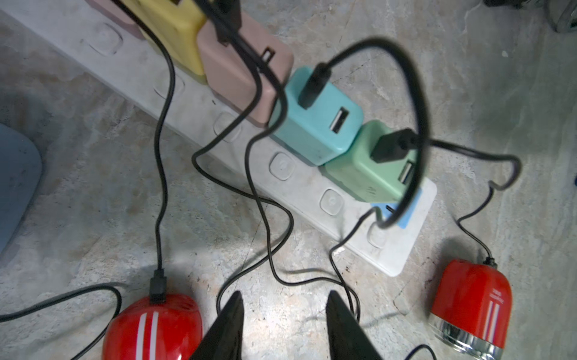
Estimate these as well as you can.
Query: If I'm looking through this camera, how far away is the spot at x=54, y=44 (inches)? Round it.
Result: It's roughly 5 inches from the lens.
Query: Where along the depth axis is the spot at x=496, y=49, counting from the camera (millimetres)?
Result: About 218 millimetres from the camera.
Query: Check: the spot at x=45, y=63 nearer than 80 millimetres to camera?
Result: no
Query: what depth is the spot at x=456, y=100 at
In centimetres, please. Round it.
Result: Maybe 20 centimetres.
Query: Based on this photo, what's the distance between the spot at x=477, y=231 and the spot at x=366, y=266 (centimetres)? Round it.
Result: I'd say 13 centimetres.
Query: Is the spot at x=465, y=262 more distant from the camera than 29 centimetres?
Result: no
